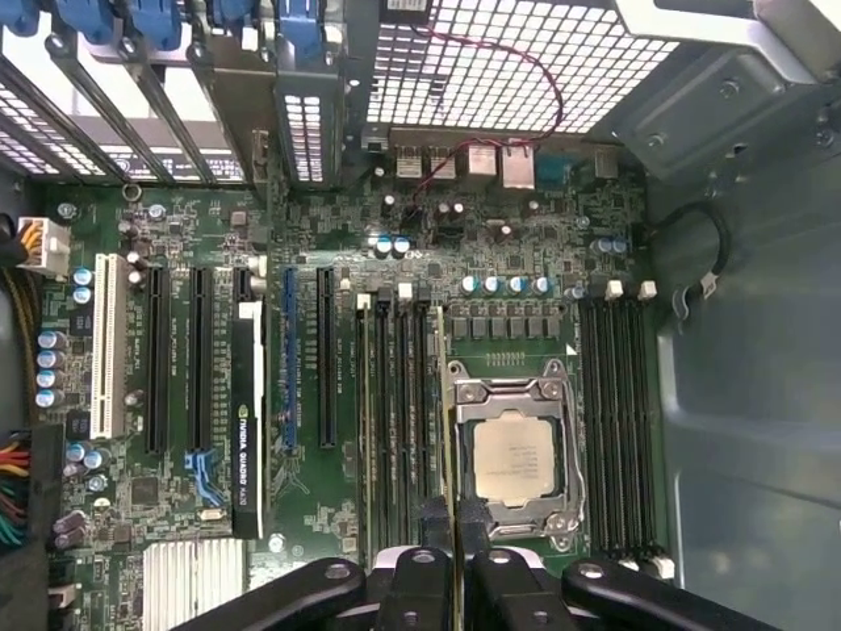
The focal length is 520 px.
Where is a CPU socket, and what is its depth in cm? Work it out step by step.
Pixel: (518, 460)
Edges: (511, 378), (526, 535)
Size in pixels = sqrt((526 - 511)**2 + (535 - 378)**2) = 158 px
Real size ~ 8.2 cm
Distance from the camera = focal length * real size / size in pixels = 520 * 8.2 / 158 = 27.0 cm
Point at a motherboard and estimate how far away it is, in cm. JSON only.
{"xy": [279, 371], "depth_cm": 21.8}
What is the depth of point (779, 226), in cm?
21.9
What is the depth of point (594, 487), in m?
0.281
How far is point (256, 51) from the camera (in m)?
0.165
